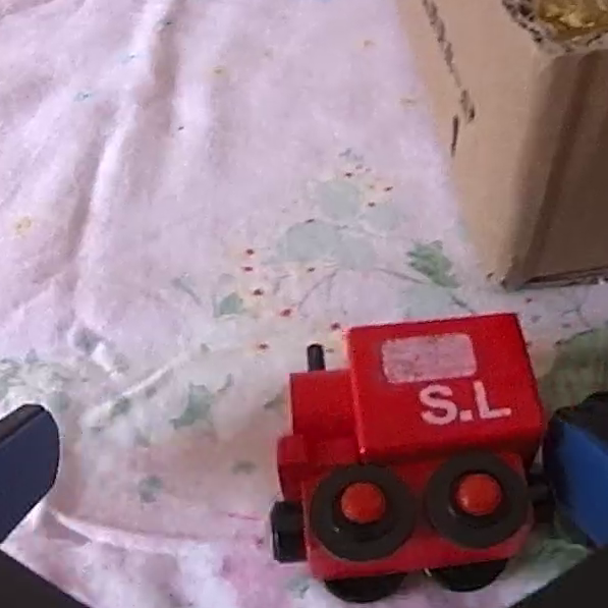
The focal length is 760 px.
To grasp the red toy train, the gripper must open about 47 mm.
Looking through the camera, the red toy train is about 124 mm away.
